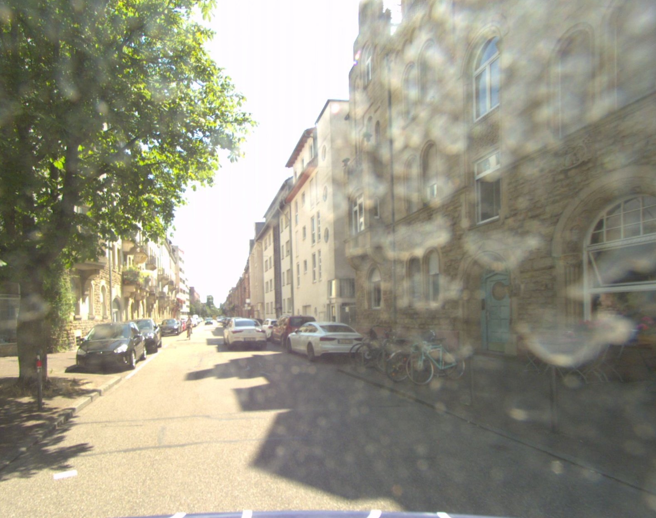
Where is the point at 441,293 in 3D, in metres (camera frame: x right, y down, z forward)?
(3.80, 1.31, 14.56)

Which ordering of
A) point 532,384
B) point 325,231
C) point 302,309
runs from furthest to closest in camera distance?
point 302,309 > point 325,231 > point 532,384

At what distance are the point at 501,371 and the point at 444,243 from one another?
17.6 ft

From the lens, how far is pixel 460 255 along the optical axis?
13.6 m

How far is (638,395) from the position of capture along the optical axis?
7609 millimetres

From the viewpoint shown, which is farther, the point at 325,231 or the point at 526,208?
the point at 325,231

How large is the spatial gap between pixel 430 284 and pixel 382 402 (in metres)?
8.63

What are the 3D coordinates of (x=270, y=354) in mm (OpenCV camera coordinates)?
(-2479, 4010, 15460)

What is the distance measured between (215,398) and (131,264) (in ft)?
98.8

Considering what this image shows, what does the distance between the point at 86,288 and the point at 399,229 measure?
16321 millimetres

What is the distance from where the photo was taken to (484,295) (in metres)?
13.1

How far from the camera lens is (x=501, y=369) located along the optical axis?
34.8 ft

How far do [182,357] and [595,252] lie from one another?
43.8 ft

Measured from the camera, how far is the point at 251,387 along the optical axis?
338 inches

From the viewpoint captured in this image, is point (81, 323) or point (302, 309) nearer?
point (81, 323)

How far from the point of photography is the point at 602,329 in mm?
9312

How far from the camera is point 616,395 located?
758 centimetres

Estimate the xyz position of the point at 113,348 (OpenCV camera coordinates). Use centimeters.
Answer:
(-663, 268, 1040)

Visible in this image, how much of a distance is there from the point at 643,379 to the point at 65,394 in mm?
11396

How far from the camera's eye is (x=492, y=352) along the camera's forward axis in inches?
498

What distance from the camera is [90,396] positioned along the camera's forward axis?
6852 millimetres

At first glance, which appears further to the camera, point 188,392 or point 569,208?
point 569,208

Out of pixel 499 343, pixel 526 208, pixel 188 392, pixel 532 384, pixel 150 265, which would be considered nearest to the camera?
pixel 188 392
